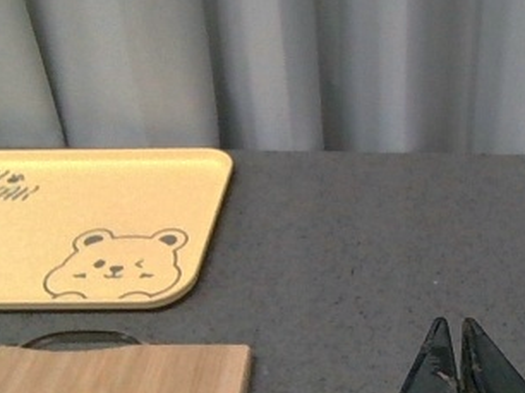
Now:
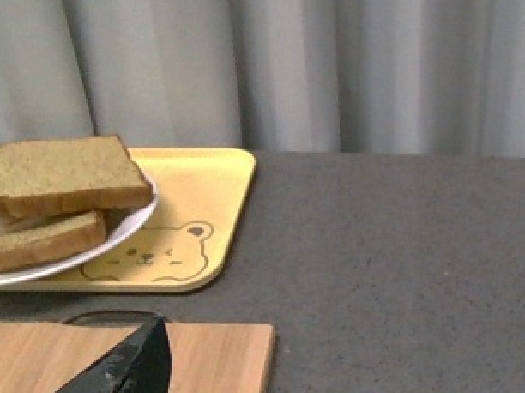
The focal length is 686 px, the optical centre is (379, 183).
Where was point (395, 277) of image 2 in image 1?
[381, 288]
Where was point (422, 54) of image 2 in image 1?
[408, 47]
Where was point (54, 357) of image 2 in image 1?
[11, 386]
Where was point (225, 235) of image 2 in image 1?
[200, 244]
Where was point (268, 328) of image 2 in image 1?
[244, 349]
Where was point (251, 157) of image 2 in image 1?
[228, 157]
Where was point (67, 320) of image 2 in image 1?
[27, 342]
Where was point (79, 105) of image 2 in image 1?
[45, 104]
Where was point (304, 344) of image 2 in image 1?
[284, 364]
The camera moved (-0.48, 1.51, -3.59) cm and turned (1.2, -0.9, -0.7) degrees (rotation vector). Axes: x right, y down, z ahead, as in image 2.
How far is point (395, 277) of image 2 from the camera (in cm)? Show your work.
Same point in image 1: (381, 288)
Lens distortion: small
With the camera's turn undone = (381, 288) rotated by (-1.2, 0.9, 0.7) degrees = (390, 303)
Parallax in y = 303 - 277 = 26 px
Pixels from centre = 303 - 183 = 120 px
Depth = (focal length · move down - pixels from centre · move ahead) / parallax = (686 · 1.51 - 120 · (-3.59)) / 26 = (1035.86 - (-430.8)) / 26 = 1466.66 / 26 = 56.4 cm
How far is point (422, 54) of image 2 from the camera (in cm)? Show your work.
Same point in image 1: (408, 47)
Lens distortion: small
With the camera's turn undone = (408, 47) rotated by (-1.2, 0.9, 0.7) degrees = (420, 62)
Parallax in y = 62 - 54 = 8 px, too small to triangulate
Depth ≈ 70.9 cm
